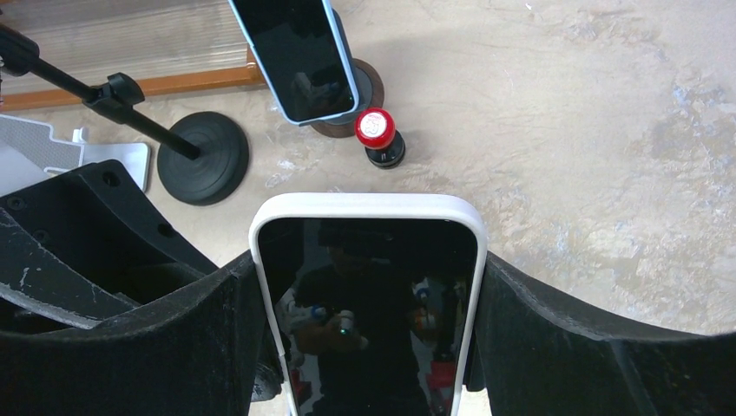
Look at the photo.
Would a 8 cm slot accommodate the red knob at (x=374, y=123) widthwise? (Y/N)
Y
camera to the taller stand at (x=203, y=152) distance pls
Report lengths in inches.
16.7 in
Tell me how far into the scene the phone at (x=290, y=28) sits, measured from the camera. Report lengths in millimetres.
307 mm
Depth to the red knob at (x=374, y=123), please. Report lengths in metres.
0.330 m
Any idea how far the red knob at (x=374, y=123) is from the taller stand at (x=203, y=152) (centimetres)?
21.5 cm
